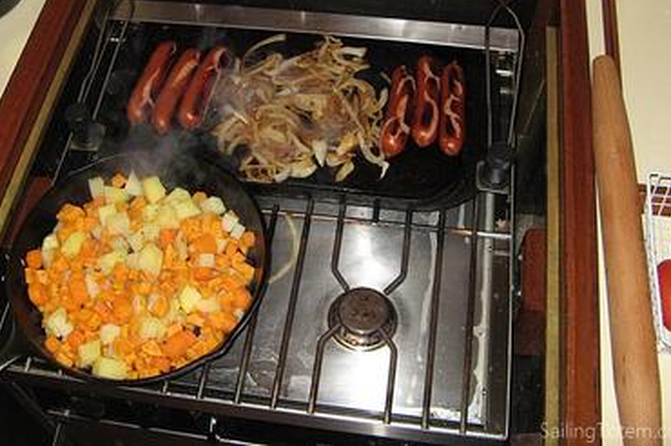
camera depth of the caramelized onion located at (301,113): 54 in
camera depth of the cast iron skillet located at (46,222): 50 in
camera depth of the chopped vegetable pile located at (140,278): 49 in
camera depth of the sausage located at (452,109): 53 in
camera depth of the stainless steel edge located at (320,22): 57 in
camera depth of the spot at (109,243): 50 in
